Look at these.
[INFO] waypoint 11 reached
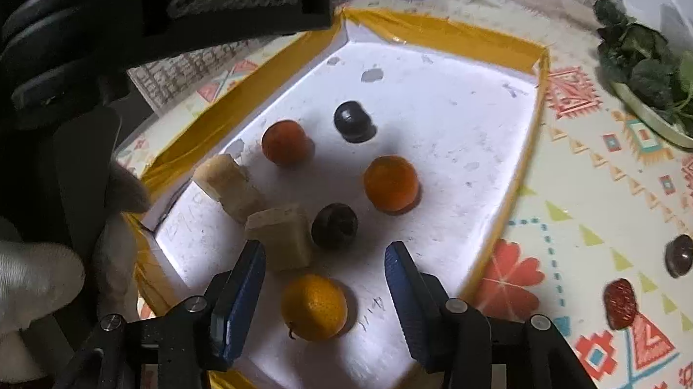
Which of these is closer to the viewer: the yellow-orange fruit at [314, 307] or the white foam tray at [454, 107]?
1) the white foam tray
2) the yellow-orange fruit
2)

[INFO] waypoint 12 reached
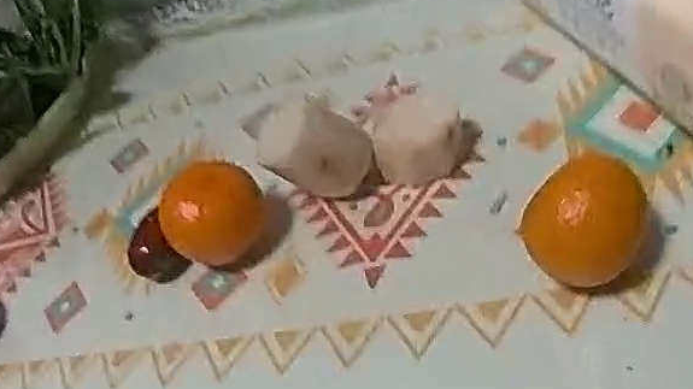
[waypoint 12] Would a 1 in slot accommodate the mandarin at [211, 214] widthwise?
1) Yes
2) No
2)

